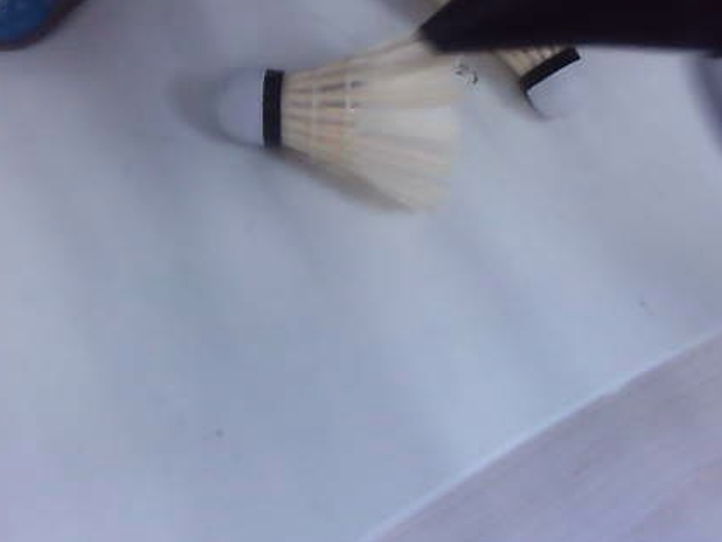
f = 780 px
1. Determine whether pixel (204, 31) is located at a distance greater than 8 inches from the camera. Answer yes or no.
Yes
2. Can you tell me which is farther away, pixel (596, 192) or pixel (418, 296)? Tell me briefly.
Farther: pixel (596, 192)
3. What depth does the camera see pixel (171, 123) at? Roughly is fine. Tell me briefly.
The camera is 11 inches from pixel (171, 123).
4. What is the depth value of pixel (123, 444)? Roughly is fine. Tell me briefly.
Somewhere near 9 inches.
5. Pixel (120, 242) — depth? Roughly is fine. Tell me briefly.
It's 10 inches away.
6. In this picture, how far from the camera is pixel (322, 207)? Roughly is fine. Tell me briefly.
Somewhere near 12 inches.
